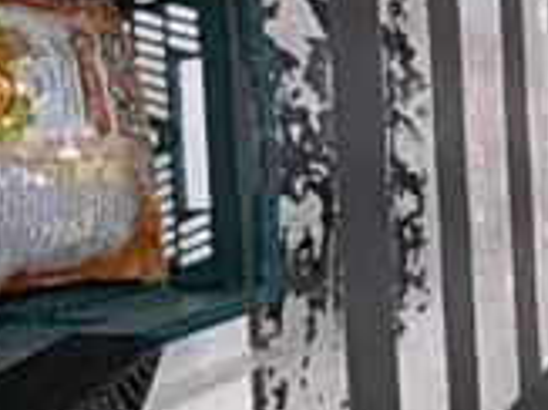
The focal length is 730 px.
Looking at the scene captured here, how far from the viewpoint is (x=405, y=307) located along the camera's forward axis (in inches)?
100.11

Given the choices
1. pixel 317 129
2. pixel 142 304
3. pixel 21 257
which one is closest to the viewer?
pixel 21 257

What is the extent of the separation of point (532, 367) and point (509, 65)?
160.8cm

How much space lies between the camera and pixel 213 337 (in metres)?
0.615

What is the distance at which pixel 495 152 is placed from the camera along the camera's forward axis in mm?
3336

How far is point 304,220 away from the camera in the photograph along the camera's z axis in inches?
80.56

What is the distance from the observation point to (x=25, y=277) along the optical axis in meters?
0.376

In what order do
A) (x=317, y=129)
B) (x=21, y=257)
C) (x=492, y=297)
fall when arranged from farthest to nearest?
(x=492, y=297)
(x=317, y=129)
(x=21, y=257)

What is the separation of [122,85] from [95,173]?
5.5 centimetres

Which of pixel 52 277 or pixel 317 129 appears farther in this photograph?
pixel 317 129

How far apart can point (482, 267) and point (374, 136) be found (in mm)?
1098

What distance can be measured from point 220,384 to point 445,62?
2.484 meters

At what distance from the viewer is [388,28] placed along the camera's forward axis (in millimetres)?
2473

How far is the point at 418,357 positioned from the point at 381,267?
435 mm

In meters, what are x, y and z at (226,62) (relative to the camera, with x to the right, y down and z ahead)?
(-0.024, -0.080, 0.414)

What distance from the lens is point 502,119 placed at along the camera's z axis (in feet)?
11.286

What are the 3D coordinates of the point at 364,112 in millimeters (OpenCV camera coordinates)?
(296, -299, 2334)

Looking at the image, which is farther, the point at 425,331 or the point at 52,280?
the point at 425,331

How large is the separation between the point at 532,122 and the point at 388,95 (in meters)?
1.752

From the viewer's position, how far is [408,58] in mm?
2598

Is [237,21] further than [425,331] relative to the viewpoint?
No

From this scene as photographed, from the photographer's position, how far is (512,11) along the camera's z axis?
3.619 meters

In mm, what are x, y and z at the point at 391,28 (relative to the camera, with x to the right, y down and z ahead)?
(413, -620, 2505)
